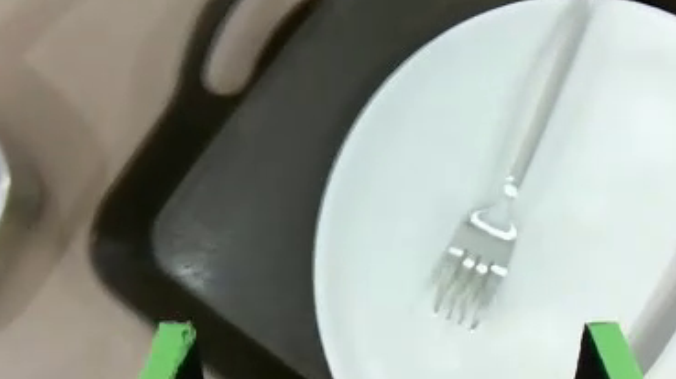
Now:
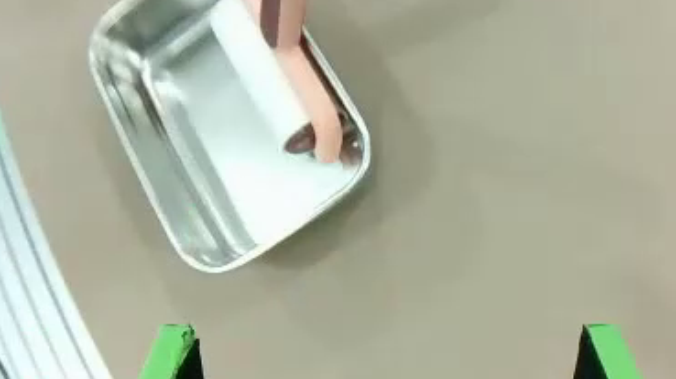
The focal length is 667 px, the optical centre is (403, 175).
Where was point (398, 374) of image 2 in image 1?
out of view
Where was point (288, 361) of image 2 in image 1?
out of view
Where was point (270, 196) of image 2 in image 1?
out of view
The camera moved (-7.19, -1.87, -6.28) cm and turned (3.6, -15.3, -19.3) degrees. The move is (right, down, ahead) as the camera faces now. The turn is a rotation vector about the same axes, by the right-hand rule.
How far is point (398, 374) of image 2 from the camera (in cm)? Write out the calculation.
Same point in image 1: out of view, so can't triangulate
Depth by eye ≈ 38.0 cm
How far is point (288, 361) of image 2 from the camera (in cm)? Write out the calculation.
Same point in image 1: out of view, so can't triangulate
Depth by eye ≈ 39.2 cm
